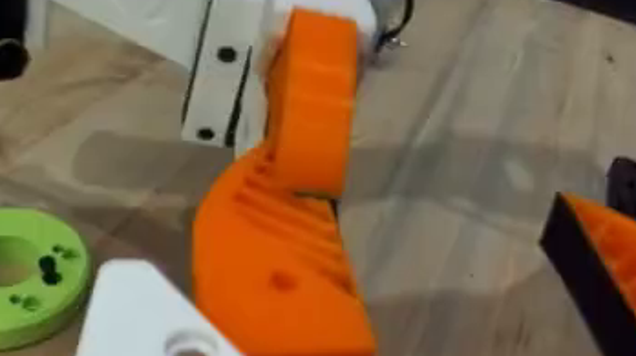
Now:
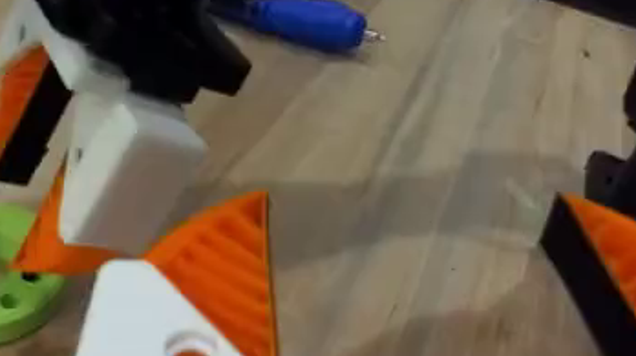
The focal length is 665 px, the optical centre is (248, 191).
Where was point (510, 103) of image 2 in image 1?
[532, 108]
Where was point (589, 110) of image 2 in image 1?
[612, 116]
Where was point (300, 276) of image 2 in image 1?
hidden
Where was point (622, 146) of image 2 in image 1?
out of view
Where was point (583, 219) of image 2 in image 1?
on the gripper
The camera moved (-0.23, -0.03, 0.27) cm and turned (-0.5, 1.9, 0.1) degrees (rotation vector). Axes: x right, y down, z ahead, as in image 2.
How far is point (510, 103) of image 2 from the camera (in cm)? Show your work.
Same point in image 1: (532, 108)
Lens distortion: small
With the camera's turn undone = (532, 108) rotated by (0.5, -1.9, -0.1) degrees = (506, 103)
Disparity in x = 506 − 510 = -4 px, too small to triangulate
Depth by eye ≈ 63.6 cm
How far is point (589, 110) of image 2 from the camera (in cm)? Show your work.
Same point in image 1: (612, 116)
Lens distortion: small
With the camera's turn undone = (612, 116) rotated by (0.5, -1.9, -0.1) degrees = (584, 111)
Disparity in x = 584 − 589 = -5 px, too small to triangulate
Depth by eye ≈ 65.8 cm
